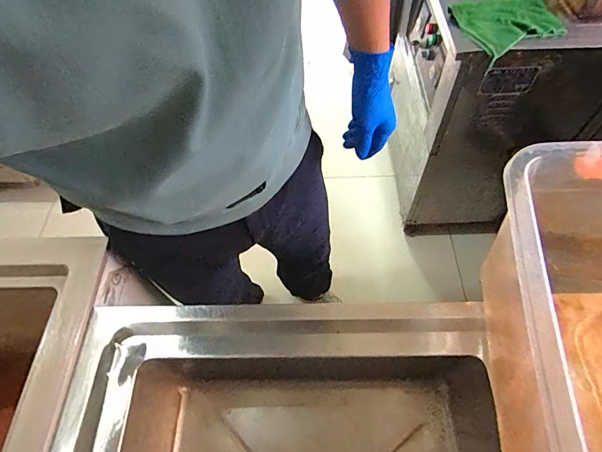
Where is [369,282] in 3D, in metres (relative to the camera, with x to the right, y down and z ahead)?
(0.249, 0.203, 1.368)

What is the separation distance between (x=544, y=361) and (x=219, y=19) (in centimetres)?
33.5

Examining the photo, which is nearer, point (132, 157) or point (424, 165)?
point (132, 157)

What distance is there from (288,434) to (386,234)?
101.6 centimetres

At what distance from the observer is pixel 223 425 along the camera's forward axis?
0.637 metres

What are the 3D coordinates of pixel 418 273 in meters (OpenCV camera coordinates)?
(0.449, 0.179, 1.435)

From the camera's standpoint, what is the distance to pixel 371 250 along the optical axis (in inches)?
57.84

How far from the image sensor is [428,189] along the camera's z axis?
121.0cm

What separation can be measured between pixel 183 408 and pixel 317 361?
0.236 meters

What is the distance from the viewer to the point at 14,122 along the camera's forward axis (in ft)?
0.663

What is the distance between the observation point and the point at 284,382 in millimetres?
672

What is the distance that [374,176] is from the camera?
1688 millimetres

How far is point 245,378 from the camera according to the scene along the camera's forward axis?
26.54 inches

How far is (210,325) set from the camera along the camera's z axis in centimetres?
52.3

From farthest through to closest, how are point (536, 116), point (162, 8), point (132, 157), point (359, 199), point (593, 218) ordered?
point (359, 199)
point (536, 116)
point (593, 218)
point (132, 157)
point (162, 8)

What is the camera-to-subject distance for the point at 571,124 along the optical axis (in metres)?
1.081

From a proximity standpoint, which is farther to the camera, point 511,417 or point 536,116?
point 536,116

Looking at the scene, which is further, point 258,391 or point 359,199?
point 359,199

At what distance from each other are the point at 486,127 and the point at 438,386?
2.249 ft

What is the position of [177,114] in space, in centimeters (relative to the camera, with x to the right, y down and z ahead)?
(-9.1, -8.3, 27.7)

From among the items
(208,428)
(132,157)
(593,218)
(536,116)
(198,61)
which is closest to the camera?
(198,61)

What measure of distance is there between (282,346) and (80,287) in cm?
30.1

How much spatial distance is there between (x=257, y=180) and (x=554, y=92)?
111.0 cm
